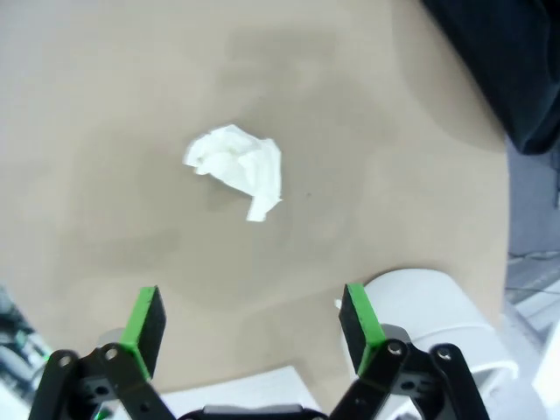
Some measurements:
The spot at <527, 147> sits 0.22 metres from the camera.
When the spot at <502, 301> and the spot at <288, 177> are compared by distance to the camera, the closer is the spot at <288, 177>.
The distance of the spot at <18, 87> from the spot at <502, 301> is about 0.60 metres.
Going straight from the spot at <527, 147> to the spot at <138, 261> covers 0.37 metres.
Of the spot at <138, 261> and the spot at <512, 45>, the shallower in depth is the spot at <512, 45>.
